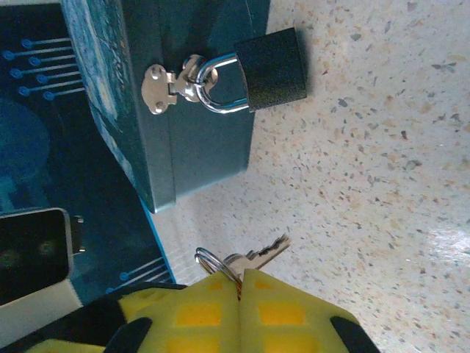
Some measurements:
Is the small dark padlock at (268, 59) nearer the camera than the key at (255, 259), or is it the reverse? The key
Okay, and how long is the small dark padlock at (268, 59)? 0.049 m
How much jaw opening does the small dark padlock at (268, 59) require? 0.030 m
Distance between the small dark padlock at (268, 59) and the key at (255, 259) please 0.086 m
